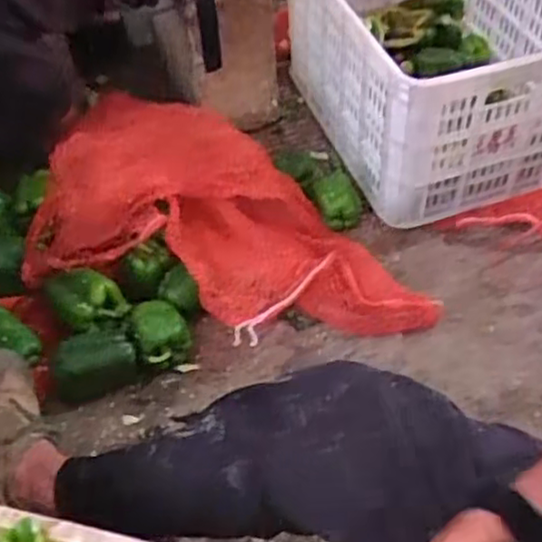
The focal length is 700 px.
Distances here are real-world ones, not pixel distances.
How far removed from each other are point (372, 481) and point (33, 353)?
63.6cm

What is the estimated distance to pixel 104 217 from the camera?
1065mm

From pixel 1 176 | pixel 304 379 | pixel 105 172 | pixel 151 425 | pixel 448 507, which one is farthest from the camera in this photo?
pixel 1 176

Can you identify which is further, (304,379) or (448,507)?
(304,379)

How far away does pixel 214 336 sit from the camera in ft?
3.323

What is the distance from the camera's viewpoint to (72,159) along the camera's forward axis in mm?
1069

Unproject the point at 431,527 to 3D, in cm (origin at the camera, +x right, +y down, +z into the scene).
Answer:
(11.8, 18.8, 50.7)

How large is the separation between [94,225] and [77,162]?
9.9cm

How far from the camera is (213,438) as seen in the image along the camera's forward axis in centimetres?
65.1

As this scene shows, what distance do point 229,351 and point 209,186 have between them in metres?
0.253

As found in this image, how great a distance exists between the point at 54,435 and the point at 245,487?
0.370 metres

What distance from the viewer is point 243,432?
0.614 m

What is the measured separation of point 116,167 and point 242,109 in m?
0.332

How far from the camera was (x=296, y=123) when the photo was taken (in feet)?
4.283

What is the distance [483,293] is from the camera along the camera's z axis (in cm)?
102.7

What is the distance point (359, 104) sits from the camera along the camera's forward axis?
42.87 inches

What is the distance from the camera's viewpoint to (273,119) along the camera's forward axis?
4.318 feet

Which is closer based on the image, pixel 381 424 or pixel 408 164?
pixel 381 424

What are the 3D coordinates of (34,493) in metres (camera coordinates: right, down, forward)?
(-0.272, 0.257, 0.817)

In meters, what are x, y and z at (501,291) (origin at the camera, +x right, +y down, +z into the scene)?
(0.344, 0.031, 1.028)

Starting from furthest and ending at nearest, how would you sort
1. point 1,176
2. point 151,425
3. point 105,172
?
point 1,176, point 105,172, point 151,425

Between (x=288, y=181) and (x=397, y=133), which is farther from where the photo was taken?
(x=288, y=181)

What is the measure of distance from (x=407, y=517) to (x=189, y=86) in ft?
3.212
